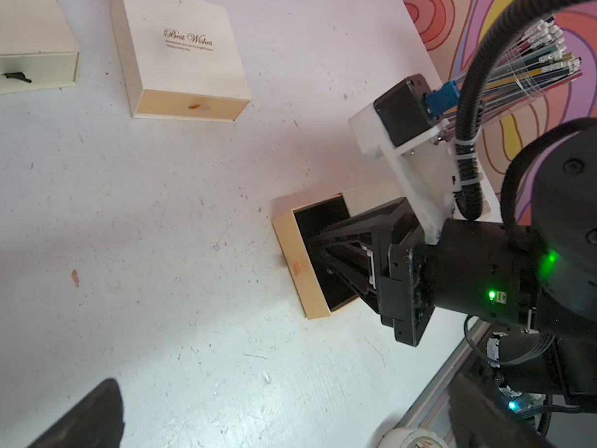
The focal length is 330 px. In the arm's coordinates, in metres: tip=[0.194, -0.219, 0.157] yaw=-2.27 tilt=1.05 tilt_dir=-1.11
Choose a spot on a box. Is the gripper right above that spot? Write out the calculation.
Box: at (180, 58)
Going straight down, the gripper lands at: (147, 388)
Error right in the picture ≈ -0.021 m, ignoring height (the point only appears right of the landing spot because of the viewpoint)
Error up in the picture ≈ 0.213 m
Picture right, in the arm's axes = (cos(yaw), sin(yaw)) = (cos(-2.27), sin(-2.27)) = (-0.644, -0.765)
Picture up, in the arm's axes = (-sin(yaw), cos(yaw)) = (0.765, -0.644)
Move = error right × picture right + error up × picture up = -0.021 × (-0.644, -0.765) + 0.213 × (0.765, -0.644) = (0.176, -0.121) m
Goal = tip + move = (0.194, -0.219) + (0.176, -0.121) = (0.370, -0.340) m
Length of the move = √(0.176² + (-0.121)²) = 0.214 m
Lined up (within 0.02 m)? 0.214 ≥ 0.02, so no
